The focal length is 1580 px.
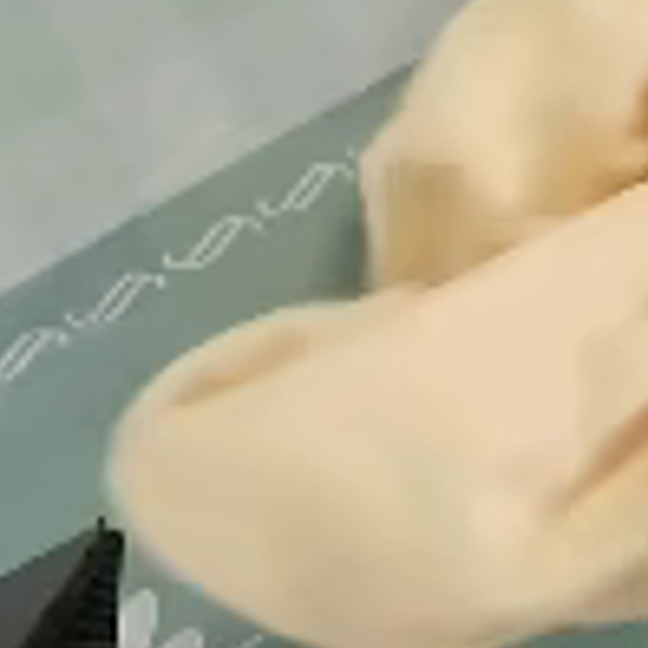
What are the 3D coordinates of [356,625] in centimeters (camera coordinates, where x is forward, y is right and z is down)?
(49.2, 1.0, 9.4)

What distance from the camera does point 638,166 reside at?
52.0cm

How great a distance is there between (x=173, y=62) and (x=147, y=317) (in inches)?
3.11

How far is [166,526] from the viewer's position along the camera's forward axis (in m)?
0.48

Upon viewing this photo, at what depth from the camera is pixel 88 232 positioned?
0.48 m

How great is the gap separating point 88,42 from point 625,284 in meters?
0.18

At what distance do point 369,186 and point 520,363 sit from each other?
7.4cm

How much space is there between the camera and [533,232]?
50.4 cm

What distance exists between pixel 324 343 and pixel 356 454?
3.6 centimetres

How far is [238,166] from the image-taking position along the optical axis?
49.2 centimetres

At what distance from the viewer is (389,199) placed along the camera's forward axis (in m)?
0.50

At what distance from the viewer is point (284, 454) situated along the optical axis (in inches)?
18.97

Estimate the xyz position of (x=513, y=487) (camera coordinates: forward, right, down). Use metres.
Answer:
(0.493, 0.060, 0.052)

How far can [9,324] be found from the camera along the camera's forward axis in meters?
0.47

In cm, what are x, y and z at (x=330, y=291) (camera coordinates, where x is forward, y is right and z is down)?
(49.8, 0.2, -1.0)

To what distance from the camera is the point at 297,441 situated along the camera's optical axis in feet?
1.58

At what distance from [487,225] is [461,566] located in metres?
0.11

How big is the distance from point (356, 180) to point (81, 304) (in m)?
0.10
